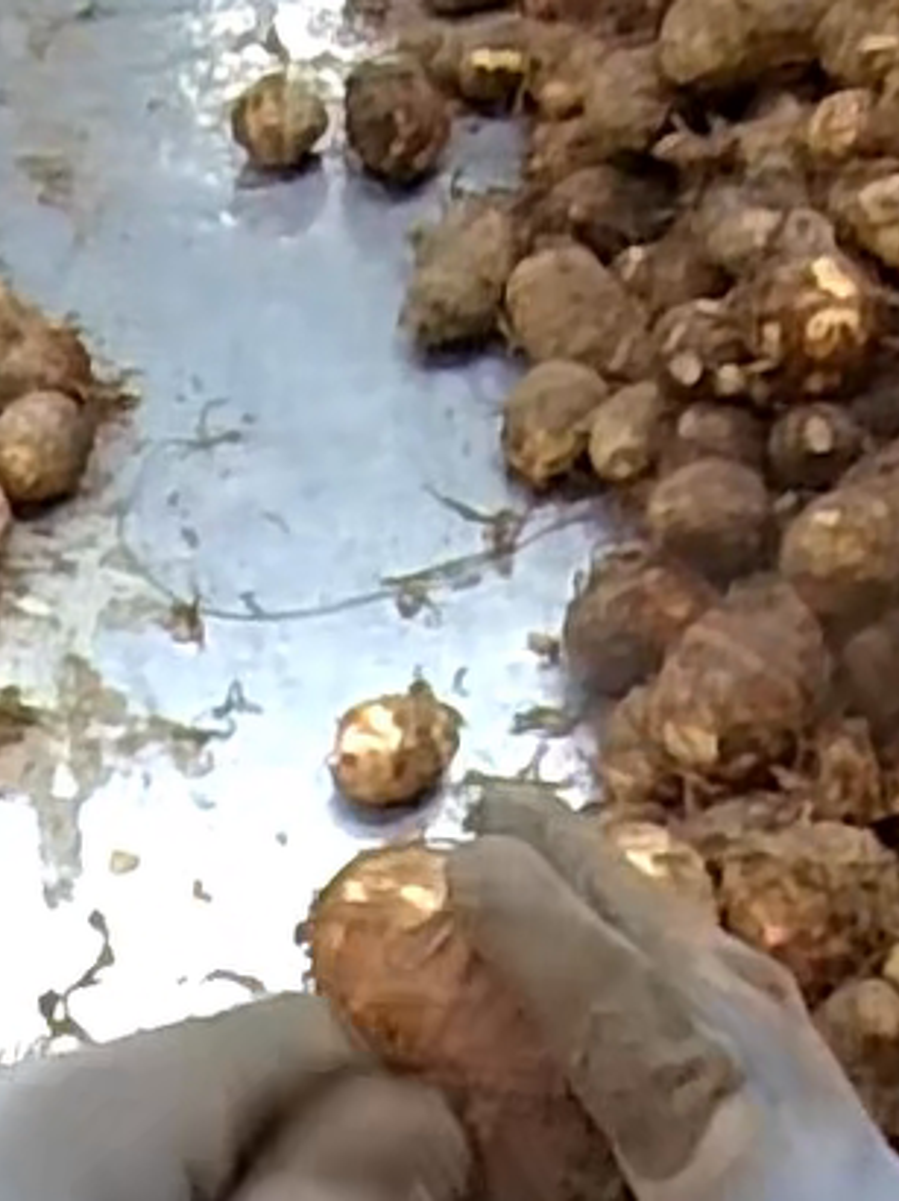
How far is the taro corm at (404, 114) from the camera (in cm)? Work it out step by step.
Endpoints: (398, 56), (398, 188)
Physical size ≈ 5.9 cm
Size in pixels = 188 − 56 = 132 px
Focal length ≈ 1790 px
Distance = focal length × physical size ÷ size in pixels = 1790 × 5.9 ÷ 132 = 80.0 cm
